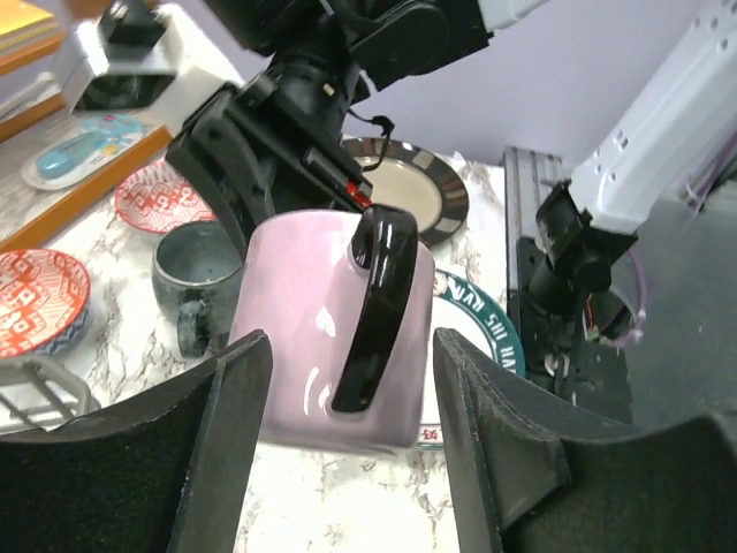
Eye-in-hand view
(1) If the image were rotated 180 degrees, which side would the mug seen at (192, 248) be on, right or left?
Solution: right
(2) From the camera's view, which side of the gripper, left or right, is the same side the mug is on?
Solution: left
